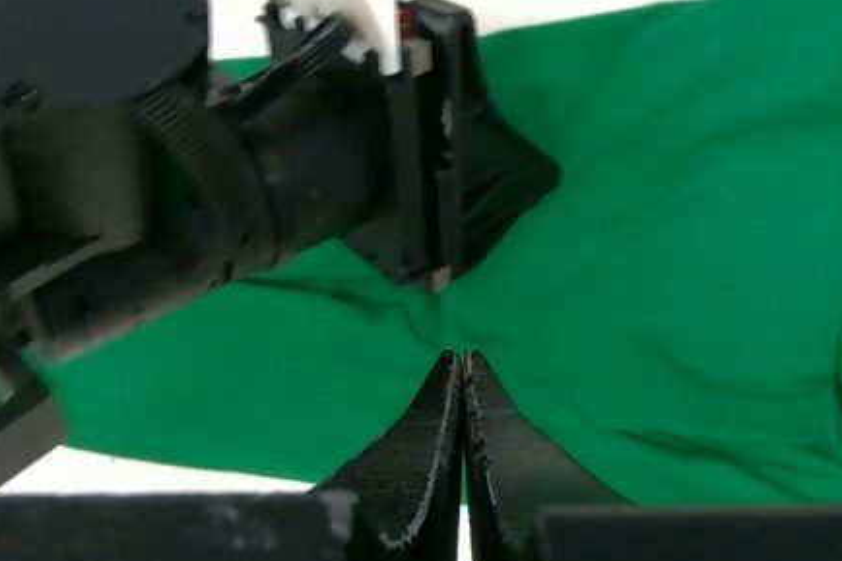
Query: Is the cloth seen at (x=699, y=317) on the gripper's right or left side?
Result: Right
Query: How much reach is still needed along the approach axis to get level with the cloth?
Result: 11.2 centimetres
